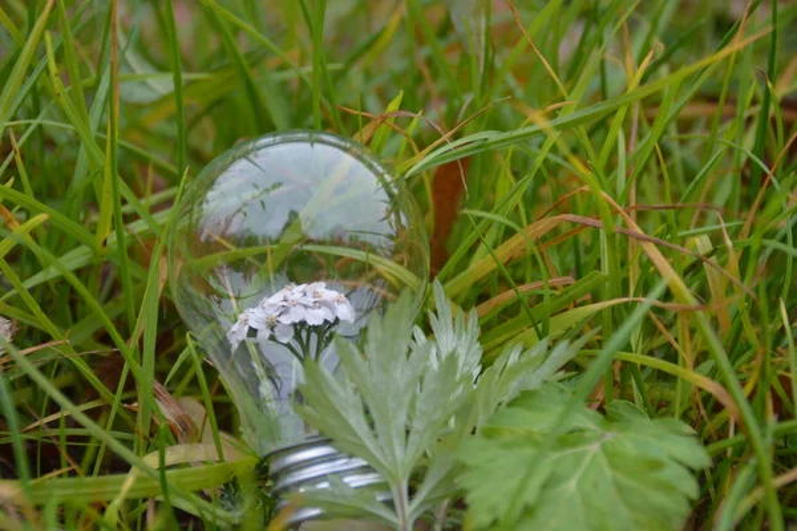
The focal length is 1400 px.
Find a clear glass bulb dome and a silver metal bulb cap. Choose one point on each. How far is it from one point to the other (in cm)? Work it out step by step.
Clear glass bulb dome: at (286, 264), depth ≈ 34.5 cm
Silver metal bulb cap: at (316, 474), depth ≈ 30.9 cm
Gap in the image plane ≈ 4.7 cm
Depth gap = 34.5 − 30.9 = 3.6 cm
Total distance = √(gap in the image plane² + depth gap²) = √(4.7² + 3.6²) = 5.9 cm
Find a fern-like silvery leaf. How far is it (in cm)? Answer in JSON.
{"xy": [387, 402], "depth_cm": 29.1}
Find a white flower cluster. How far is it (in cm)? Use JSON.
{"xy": [291, 312], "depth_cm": 33.1}
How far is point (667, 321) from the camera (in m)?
0.393
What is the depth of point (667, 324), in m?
0.393
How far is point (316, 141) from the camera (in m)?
0.354
